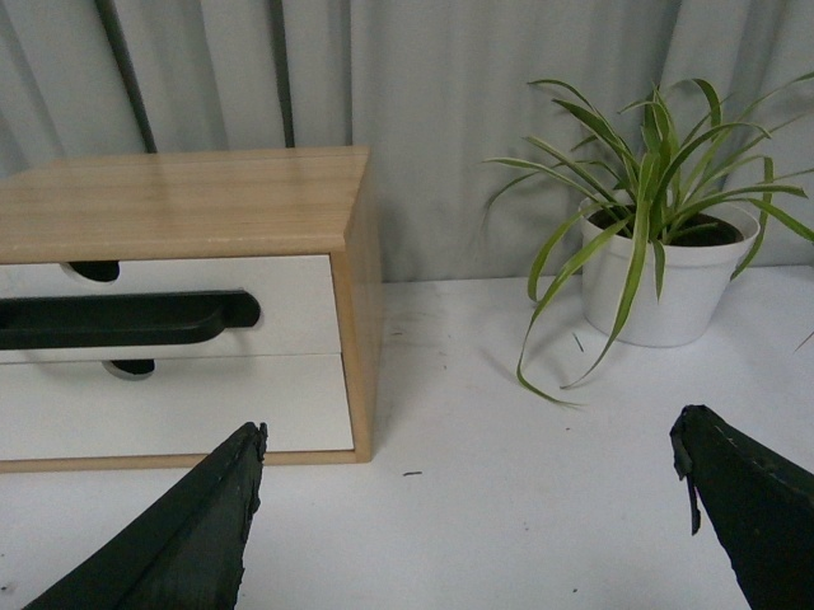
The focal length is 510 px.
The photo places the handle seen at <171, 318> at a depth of 34.3 cm.
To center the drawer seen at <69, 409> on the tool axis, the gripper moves 28.9 cm left and 20.9 cm down.
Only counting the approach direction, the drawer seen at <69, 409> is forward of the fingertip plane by 24.2 cm.
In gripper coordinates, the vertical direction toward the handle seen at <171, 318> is down.
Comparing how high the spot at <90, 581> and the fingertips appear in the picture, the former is lower.
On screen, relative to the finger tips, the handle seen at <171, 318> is higher.
